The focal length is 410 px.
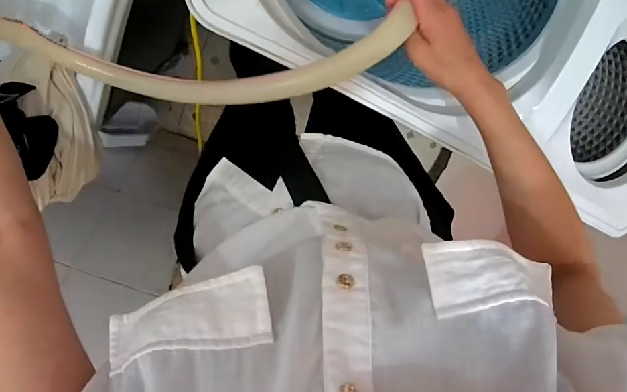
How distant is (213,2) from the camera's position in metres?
0.37

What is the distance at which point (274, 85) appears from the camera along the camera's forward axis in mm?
372

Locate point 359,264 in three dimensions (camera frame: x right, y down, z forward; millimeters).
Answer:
(28, 41, 244)

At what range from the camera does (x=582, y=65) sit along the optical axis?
423 millimetres

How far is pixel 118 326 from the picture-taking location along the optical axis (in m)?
0.24

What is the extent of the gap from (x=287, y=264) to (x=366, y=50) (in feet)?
0.71

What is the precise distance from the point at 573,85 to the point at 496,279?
0.37 m

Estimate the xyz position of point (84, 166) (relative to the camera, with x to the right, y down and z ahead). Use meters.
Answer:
(-0.287, -0.038, 0.458)

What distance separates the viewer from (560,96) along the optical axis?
1.481 feet

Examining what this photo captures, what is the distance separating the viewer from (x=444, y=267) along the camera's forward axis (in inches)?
8.87

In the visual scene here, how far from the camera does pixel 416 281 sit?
239mm

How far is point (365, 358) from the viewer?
0.20 m

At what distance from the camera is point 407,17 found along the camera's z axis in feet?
1.20

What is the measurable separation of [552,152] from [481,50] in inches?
8.94

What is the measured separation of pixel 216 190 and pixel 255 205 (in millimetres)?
66

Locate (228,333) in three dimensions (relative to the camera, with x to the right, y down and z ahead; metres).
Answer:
(-0.046, 0.076, 0.213)
